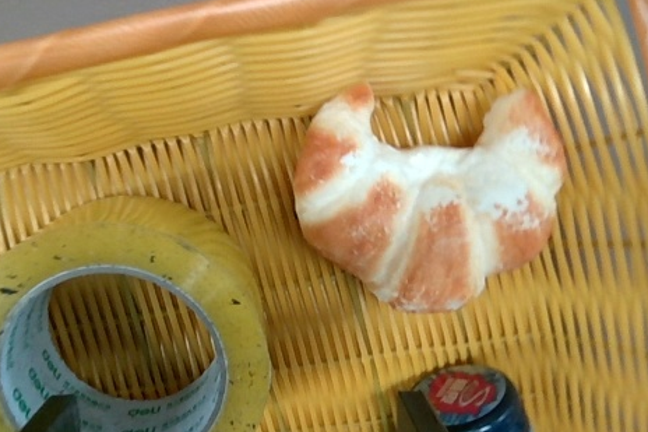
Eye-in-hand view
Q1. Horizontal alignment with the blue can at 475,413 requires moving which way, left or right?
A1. Right.

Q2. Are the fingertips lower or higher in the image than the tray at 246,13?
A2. Lower.

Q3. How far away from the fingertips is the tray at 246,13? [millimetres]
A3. About 114 mm.

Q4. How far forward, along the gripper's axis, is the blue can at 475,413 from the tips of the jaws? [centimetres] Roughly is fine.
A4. About 4 cm.

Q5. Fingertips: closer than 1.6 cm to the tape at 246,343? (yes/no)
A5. No.

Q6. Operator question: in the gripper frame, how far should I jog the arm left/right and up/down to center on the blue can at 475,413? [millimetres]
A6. Right 90 mm / down 28 mm.

